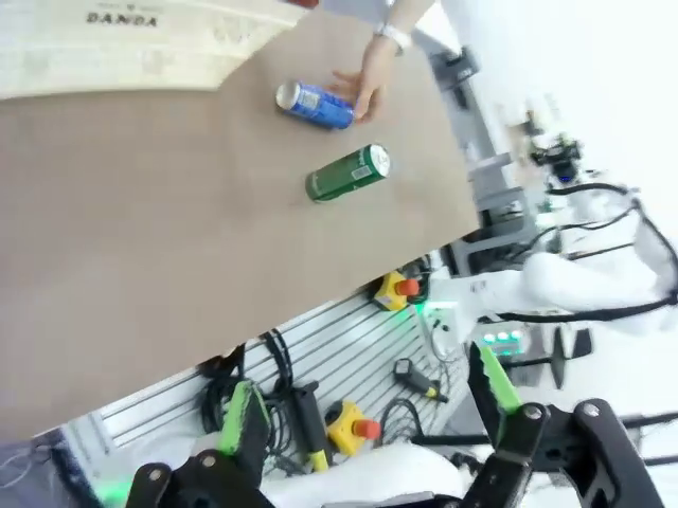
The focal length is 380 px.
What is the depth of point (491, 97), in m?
3.051
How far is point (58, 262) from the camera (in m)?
0.293
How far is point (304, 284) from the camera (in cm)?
54.2
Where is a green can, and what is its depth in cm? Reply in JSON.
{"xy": [366, 166], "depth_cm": 48.7}
